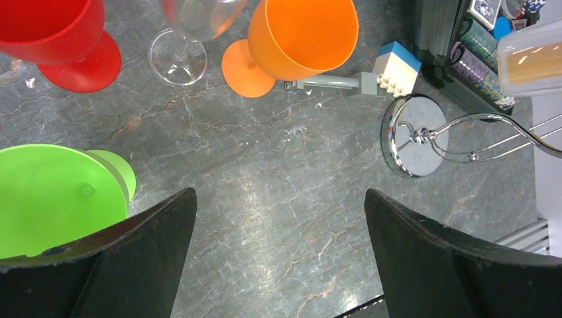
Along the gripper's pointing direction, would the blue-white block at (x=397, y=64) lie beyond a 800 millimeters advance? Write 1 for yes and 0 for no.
0

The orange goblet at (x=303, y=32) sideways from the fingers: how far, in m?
0.021 meters right.

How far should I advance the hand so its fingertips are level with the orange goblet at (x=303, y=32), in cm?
19.9 centimeters.

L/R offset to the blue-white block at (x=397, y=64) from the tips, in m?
0.176 meters right.

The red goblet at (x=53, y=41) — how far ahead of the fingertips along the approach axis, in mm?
71 millimeters.

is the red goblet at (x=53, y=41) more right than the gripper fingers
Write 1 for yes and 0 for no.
0

